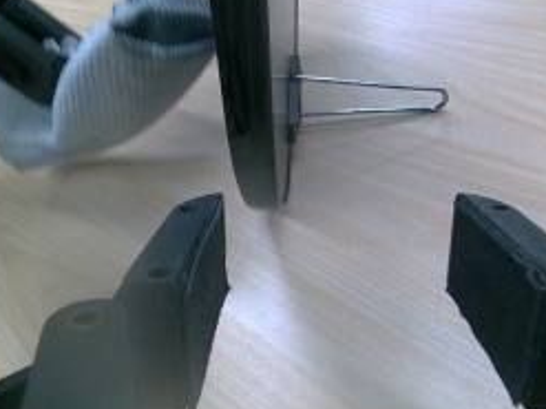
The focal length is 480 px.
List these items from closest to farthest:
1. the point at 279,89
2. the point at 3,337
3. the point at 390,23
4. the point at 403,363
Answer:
the point at 279,89 < the point at 403,363 < the point at 3,337 < the point at 390,23

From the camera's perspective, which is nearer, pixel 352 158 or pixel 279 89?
pixel 279 89

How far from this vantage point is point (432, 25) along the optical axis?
0.27 m

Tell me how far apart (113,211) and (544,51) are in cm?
22.8

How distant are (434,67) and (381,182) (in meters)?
0.08

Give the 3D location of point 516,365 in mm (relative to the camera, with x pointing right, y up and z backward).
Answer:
(40, -27, -77)

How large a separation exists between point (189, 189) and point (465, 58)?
0.514ft

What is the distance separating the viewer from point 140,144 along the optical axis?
10.29 inches

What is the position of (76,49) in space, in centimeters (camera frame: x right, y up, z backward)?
(-8.1, 6.4, -20.1)

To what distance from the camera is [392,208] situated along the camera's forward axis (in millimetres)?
199

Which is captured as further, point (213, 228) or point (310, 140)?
point (310, 140)

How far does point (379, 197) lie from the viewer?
0.20 m

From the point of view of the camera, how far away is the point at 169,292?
0.224 feet

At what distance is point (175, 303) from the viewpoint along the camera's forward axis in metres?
0.07

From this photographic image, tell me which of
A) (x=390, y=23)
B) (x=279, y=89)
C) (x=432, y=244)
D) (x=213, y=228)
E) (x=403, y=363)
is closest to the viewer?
(x=213, y=228)

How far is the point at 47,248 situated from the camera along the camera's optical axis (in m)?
0.23

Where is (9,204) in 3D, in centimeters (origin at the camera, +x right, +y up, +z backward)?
(-13.6, 0.0, -25.5)

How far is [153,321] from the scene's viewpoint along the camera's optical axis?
6.8 centimetres

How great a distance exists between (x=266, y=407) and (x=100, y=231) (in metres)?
0.12

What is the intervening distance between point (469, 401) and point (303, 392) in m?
0.05

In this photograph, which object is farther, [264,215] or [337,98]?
[337,98]

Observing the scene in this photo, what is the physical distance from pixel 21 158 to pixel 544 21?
27.4 centimetres

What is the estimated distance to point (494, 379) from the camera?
0.492 feet
